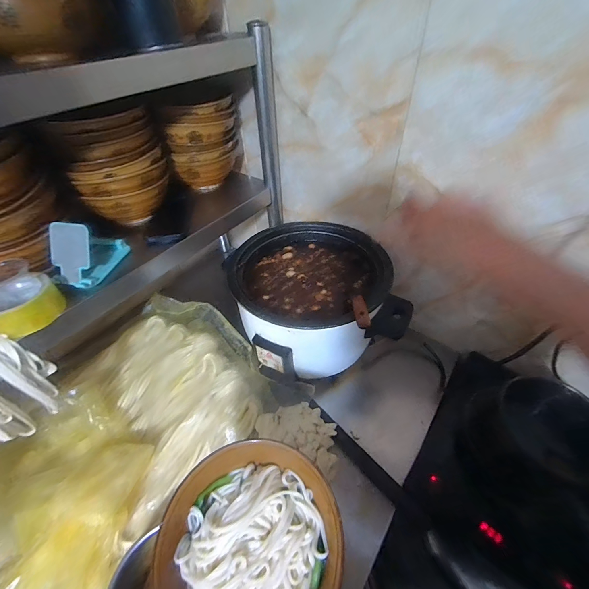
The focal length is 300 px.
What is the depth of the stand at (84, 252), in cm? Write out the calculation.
Edge pixels: (49, 250), (130, 250)
True size ≈ 13.0 cm
Size in pixels = 130 − 49 = 81 px
Depth = focal length × true size / size in pixels = 300 × 13.0 / 81 = 48.1 cm
